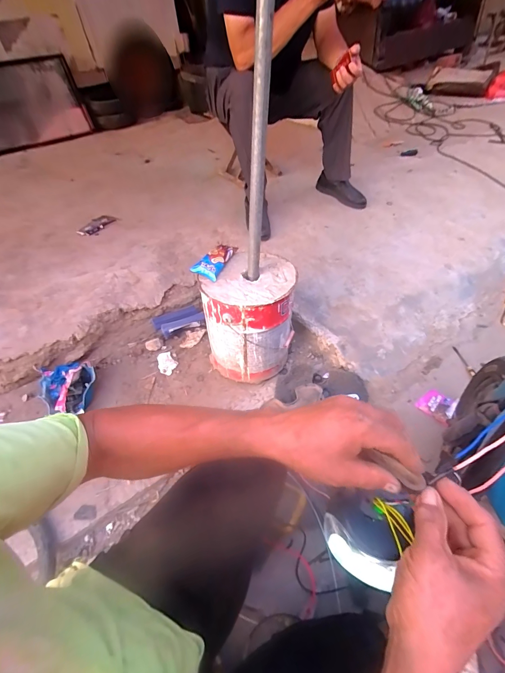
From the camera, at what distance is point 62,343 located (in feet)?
3.624

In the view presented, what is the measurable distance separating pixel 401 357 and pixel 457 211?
1032 millimetres

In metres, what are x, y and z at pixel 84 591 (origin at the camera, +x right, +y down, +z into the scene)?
(-0.207, 0.315, 0.380)

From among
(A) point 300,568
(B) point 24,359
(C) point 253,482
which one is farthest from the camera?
(B) point 24,359

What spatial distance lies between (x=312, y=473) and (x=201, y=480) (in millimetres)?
378

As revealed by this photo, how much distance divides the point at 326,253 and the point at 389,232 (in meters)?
0.368

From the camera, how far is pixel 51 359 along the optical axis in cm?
110.6

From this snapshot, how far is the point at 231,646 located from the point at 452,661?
23.45 inches

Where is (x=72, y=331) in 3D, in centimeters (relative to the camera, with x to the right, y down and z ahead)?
(-63.7, -1.8, 109.4)

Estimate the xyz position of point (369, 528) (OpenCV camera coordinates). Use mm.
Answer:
(136, 224, 359)

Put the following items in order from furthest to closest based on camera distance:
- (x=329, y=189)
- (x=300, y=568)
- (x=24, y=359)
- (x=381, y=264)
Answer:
(x=329, y=189), (x=381, y=264), (x=24, y=359), (x=300, y=568)

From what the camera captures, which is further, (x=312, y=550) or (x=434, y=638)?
(x=312, y=550)

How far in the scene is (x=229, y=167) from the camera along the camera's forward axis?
180.8 centimetres

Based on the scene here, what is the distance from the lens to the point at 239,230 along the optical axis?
1.465 metres

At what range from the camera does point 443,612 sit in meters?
0.227

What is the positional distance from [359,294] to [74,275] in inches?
43.77

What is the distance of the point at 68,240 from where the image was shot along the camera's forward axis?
1333 millimetres

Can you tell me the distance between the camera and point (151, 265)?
1301 mm

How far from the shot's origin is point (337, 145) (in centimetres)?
143.7

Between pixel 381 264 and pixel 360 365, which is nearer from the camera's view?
pixel 360 365

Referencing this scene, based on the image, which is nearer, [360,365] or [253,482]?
[253,482]

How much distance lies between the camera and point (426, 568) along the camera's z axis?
241 millimetres

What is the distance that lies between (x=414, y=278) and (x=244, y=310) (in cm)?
86.6
